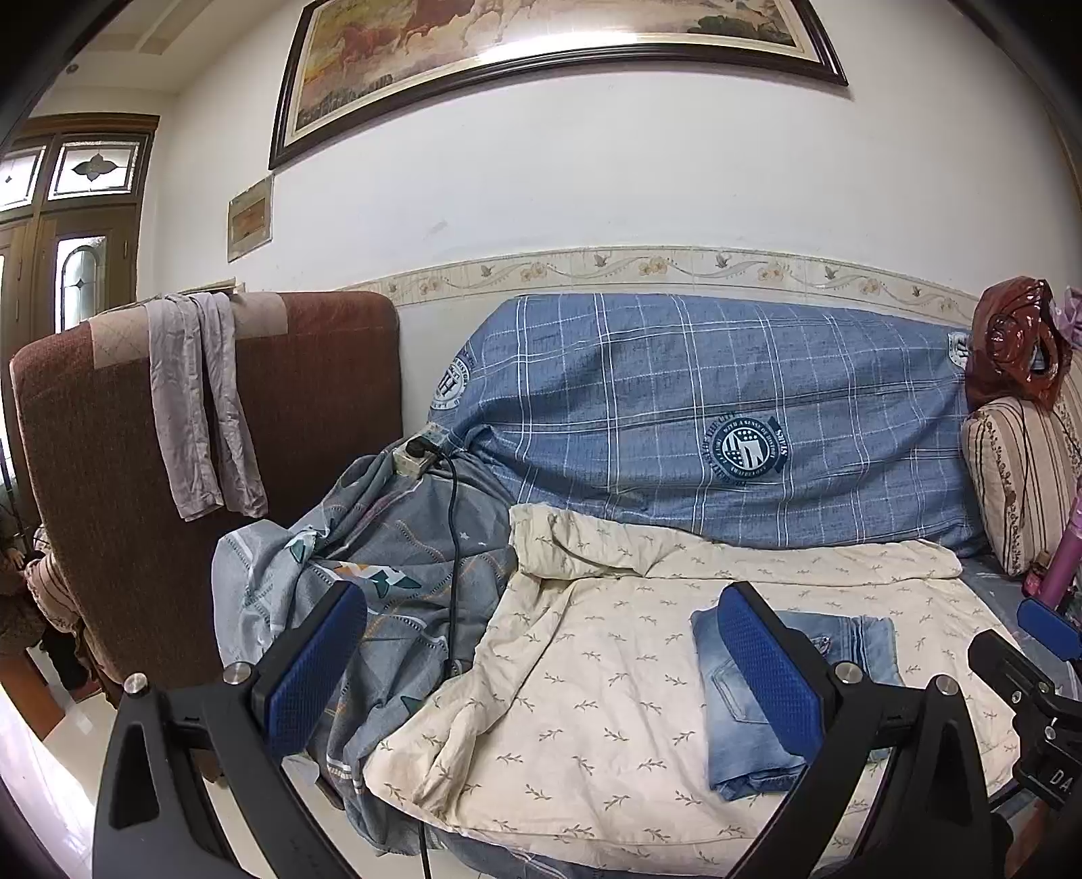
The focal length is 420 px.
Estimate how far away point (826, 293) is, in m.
0.801
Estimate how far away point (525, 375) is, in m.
0.750
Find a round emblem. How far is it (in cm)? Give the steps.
Pixel: (452, 386)
Edges: (440, 410), (463, 360)
Size in the image = √((463 − 440)² + (410 − 360)²) = 55 px
Physical size ≈ 11.9 cm
Distance = focal length × physical size / size in the image = 420 × 11.9 / 55 = 90.9 cm
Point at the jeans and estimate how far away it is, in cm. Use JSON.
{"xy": [749, 761], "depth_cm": 25.0}
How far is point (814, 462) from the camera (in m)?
0.628
